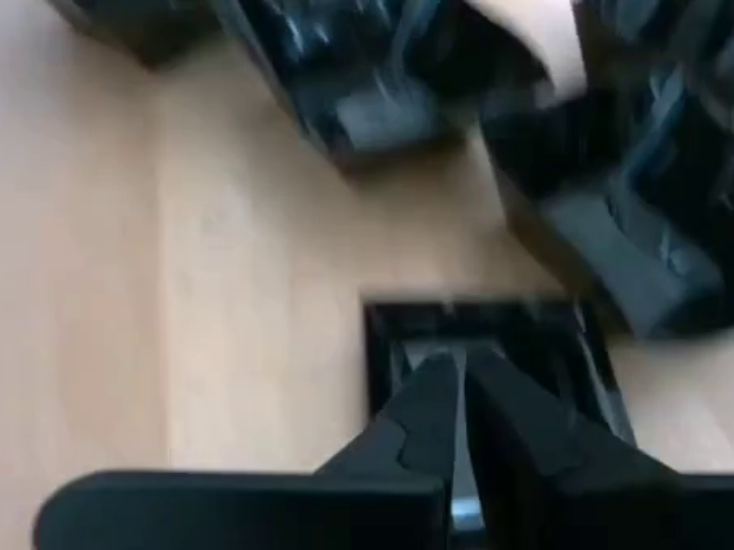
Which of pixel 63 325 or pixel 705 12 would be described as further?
pixel 705 12

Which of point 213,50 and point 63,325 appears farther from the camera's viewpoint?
point 213,50

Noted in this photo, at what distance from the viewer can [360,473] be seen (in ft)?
0.187

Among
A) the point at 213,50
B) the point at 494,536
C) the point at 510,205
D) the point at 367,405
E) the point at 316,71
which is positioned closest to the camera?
the point at 494,536

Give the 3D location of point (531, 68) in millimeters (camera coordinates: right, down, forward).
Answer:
(55, -68, 168)

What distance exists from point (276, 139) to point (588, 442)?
0.149 m

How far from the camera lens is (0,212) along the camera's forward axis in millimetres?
158

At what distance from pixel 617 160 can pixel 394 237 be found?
8.2 cm

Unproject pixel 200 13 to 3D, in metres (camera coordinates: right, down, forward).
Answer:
(-0.063, -0.099, 0.202)

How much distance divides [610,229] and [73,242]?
0.527ft

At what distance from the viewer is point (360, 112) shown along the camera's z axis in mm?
175

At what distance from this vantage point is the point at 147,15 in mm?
188

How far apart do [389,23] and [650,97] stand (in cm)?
9.5

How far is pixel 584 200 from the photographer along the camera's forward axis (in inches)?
6.56

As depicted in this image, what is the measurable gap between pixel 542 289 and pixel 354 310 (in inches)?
2.26

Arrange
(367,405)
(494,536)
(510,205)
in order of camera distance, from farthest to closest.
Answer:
(510,205), (367,405), (494,536)

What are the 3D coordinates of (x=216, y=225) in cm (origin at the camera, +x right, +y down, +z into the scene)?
(-4.5, -1.5, 16.0)

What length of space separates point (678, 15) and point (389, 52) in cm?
10.6

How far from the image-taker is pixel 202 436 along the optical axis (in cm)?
12.4

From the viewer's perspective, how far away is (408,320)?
0.454 feet

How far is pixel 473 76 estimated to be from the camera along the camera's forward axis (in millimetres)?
184

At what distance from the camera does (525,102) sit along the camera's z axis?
155 mm
